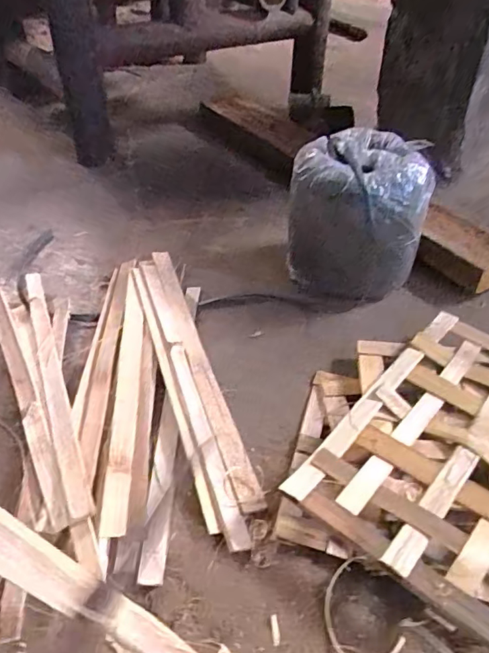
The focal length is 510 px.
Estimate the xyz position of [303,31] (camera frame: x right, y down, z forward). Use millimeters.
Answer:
(144, -720, 1252)

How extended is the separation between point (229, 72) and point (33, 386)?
54.33 inches

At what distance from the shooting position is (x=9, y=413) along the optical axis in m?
0.579

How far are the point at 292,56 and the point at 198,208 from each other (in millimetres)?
729

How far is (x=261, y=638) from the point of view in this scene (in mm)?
412

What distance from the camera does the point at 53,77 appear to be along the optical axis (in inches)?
45.84

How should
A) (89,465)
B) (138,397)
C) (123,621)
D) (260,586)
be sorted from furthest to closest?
(138,397) > (89,465) > (260,586) > (123,621)

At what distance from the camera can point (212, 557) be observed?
45.9cm

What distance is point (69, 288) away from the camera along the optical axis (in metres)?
0.762

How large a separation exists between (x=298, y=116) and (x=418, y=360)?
0.699 m

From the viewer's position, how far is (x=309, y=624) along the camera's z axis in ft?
1.376

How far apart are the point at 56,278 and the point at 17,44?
0.832 metres

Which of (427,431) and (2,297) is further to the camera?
(2,297)

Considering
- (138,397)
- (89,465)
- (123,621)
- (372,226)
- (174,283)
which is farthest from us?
(174,283)

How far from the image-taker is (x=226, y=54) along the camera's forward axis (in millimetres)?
1630

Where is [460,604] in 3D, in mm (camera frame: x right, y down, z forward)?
(164, 211, 387)

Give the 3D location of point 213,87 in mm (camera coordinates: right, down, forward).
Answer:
(-102, -778, 1669)

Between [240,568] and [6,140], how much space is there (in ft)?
3.977

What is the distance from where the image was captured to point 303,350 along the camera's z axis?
2.182ft

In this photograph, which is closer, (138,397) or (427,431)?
(427,431)

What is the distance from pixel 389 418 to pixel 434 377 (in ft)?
0.295

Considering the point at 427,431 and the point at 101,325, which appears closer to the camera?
the point at 427,431

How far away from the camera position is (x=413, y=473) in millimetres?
480
